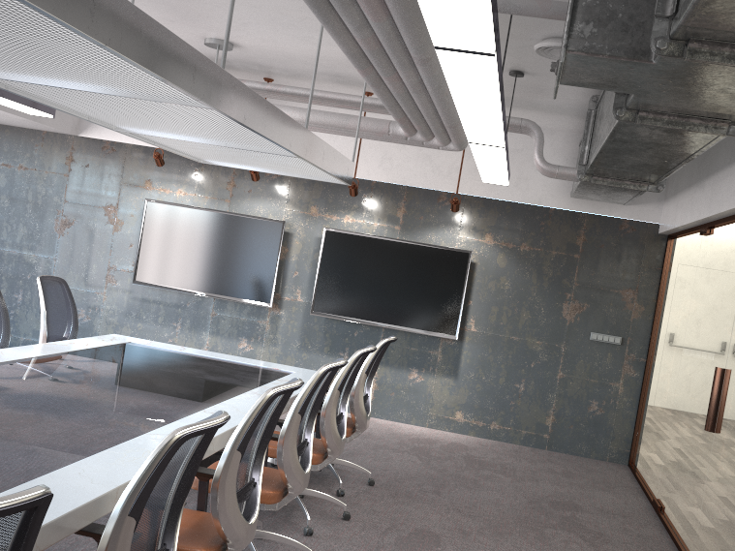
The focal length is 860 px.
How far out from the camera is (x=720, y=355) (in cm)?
587

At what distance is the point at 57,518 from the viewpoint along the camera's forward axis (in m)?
2.74

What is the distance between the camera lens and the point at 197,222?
954 cm

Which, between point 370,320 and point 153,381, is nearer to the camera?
point 153,381

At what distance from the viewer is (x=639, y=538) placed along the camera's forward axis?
618 cm

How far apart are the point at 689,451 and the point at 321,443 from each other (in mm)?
2802

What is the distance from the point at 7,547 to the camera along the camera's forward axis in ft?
6.13

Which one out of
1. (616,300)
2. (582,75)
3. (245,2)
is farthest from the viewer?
(616,300)

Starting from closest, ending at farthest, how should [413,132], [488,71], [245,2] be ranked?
[488,71]
[245,2]
[413,132]

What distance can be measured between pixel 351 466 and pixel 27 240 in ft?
17.9

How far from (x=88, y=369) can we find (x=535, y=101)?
4551mm

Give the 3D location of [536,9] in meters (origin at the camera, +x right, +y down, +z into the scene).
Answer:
(0.89, -1.39, 4.49)

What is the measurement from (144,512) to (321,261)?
664 cm

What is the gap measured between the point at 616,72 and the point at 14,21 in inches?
93.3

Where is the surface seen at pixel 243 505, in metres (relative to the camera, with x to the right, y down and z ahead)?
(-0.53, 0.99, 3.71)

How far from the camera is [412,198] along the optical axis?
925 centimetres

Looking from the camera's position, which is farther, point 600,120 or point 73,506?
point 600,120

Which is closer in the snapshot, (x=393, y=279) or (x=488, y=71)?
(x=488, y=71)

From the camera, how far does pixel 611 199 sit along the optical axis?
8.57 meters

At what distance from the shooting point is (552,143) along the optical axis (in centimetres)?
899

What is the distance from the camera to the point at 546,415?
29.5ft

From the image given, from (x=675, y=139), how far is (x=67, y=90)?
132 inches

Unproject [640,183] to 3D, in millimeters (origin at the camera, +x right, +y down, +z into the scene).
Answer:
(2221, -748, 6915)
